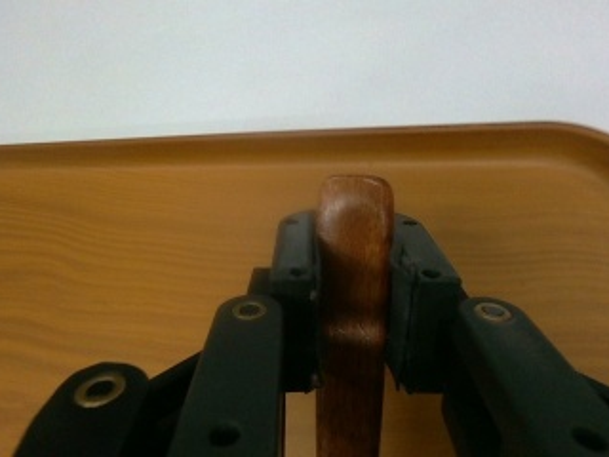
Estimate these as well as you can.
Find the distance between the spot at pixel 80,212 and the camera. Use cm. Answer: ~18.8 cm
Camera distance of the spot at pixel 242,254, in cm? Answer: ~15.5 cm
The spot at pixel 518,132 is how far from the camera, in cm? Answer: ~13.5 cm
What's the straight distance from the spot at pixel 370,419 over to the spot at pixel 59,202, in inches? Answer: ~6.9 in
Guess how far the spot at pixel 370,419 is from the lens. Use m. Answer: ~0.090 m
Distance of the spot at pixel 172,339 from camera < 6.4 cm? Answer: no
